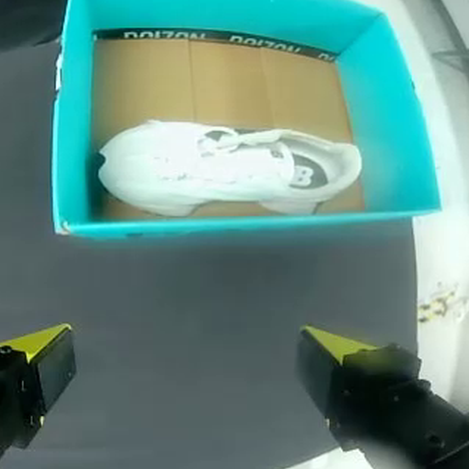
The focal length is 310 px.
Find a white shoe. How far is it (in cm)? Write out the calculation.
Pixel: (230, 163)
Opposite edges: (227, 203), (231, 128)
Size in pixels = √((231 - 227)² + (203 - 128)²) = 75 px
True size ≈ 7.6 cm
Depth = focal length × true size / size in pixels = 310 × 7.6 / 75 = 31.4 cm
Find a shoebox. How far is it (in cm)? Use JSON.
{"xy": [237, 224], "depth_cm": 23.2}
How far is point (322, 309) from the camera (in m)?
0.408
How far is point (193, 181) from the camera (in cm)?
30.1
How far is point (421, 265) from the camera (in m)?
1.372
